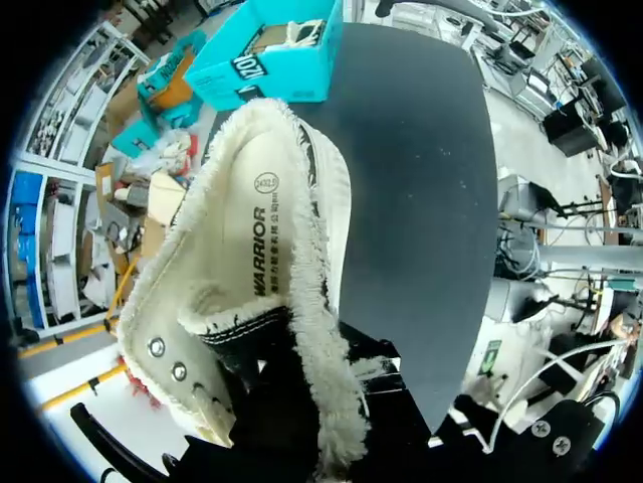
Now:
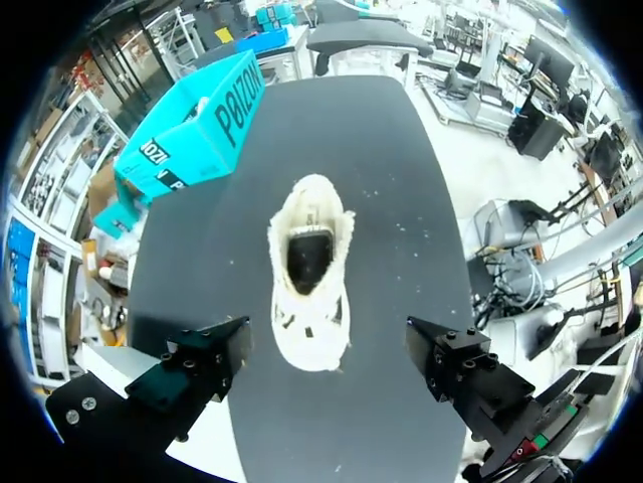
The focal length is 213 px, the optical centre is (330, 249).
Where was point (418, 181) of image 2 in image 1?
[479, 153]
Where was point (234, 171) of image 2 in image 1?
[327, 99]
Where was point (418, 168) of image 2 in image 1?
[480, 142]
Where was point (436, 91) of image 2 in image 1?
[485, 57]
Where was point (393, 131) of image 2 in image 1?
[465, 104]
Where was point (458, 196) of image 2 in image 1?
hidden
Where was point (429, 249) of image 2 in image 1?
[479, 205]
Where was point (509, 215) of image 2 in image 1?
[527, 194]
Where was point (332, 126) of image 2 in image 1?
[417, 83]
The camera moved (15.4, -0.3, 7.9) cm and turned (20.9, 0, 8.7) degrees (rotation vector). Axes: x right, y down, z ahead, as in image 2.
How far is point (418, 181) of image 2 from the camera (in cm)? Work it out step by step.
Match in image 1: (479, 153)
Lens distortion: too large to triangulate
Estimated depth: about 33.9 cm
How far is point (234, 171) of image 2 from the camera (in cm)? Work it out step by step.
Match in image 1: (327, 99)
Lens distortion: too large to triangulate
Estimated depth: about 38.7 cm
